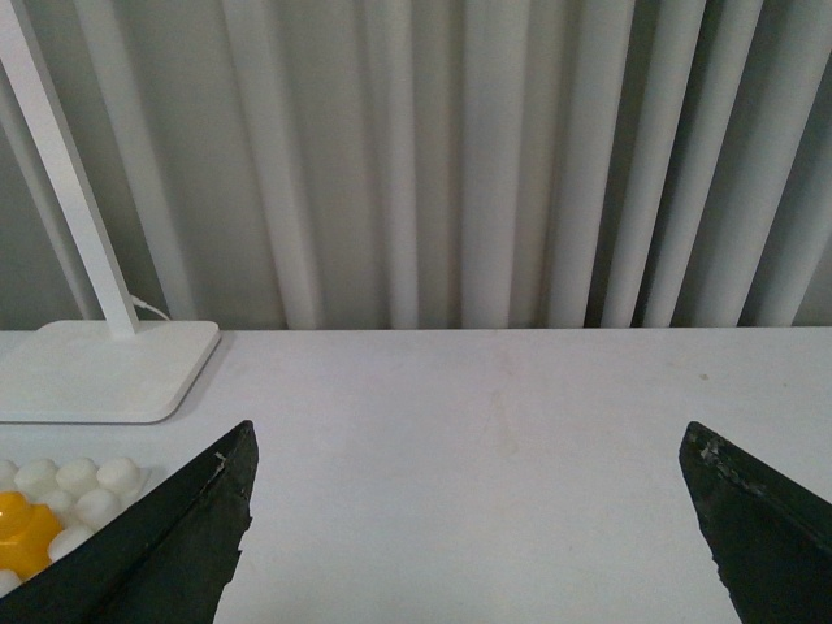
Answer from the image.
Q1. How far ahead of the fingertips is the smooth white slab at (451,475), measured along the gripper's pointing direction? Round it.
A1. 22 cm

